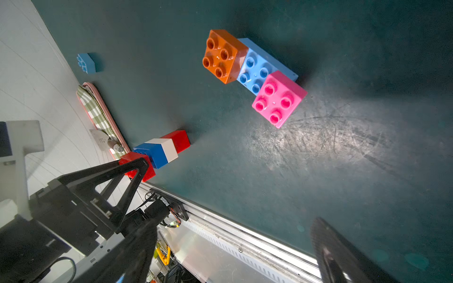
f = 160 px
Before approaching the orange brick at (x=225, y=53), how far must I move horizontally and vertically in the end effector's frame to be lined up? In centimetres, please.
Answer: left by 0.4cm, then up by 8.9cm
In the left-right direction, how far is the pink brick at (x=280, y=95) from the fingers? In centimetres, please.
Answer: right by 4.1cm
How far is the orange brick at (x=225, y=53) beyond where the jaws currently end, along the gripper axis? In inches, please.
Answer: 3.8in
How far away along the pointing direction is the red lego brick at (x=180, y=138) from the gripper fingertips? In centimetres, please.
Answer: 19.4cm
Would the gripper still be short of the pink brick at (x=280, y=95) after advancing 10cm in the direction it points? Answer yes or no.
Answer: no
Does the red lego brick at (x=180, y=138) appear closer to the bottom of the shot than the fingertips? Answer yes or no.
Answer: no
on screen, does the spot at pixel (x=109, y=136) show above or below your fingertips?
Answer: above
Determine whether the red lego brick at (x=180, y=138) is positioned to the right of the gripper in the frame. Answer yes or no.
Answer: no
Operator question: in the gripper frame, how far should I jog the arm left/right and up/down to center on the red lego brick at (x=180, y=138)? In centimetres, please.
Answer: left by 8.9cm, then down by 3.7cm
